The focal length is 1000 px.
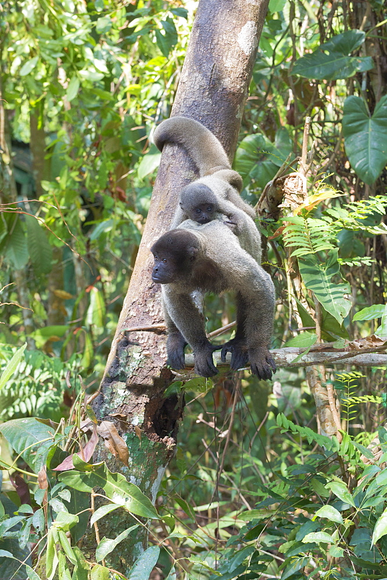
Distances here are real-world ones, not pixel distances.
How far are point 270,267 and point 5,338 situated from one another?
3744 mm

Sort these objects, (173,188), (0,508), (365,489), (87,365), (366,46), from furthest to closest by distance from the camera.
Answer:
1. (87,365)
2. (366,46)
3. (173,188)
4. (365,489)
5. (0,508)

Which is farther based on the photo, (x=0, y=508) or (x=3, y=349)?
(x=3, y=349)

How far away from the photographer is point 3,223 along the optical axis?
25.7 ft

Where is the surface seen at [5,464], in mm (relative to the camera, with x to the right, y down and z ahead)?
(-625, 582, 3316)

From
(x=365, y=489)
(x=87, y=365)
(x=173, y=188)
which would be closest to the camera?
(x=365, y=489)

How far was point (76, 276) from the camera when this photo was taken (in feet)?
35.1

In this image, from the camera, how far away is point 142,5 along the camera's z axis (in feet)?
27.5

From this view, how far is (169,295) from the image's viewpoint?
4.36m

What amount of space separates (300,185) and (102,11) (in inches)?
154

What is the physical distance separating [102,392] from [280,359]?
31.8 inches

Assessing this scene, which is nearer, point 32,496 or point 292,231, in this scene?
point 292,231

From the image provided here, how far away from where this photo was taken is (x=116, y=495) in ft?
10.6

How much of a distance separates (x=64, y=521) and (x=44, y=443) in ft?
2.72

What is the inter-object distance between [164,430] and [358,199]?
267 cm

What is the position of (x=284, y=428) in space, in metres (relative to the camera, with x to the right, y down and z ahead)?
(0.37, 0.56, 4.07)

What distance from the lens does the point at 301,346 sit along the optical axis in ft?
12.0

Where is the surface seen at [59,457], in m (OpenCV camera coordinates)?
(-0.49, 0.62, 3.66)

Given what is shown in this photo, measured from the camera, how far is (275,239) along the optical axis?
5.11m

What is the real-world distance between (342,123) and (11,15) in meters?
5.01

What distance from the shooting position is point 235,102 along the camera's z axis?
16.5 feet

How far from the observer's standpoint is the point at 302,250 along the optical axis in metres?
4.15

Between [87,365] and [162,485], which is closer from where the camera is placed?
[162,485]
